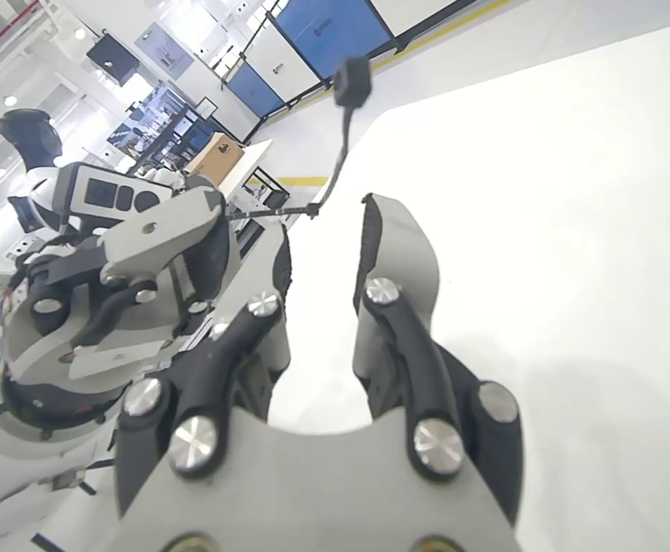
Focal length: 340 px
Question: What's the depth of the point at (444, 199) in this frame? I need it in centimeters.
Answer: Approx. 37 centimeters

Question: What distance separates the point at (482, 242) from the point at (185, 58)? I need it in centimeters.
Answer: Approx. 540 centimeters

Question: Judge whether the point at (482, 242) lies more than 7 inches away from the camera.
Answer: Yes

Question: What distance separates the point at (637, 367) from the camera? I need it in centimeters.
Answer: Approx. 19 centimeters

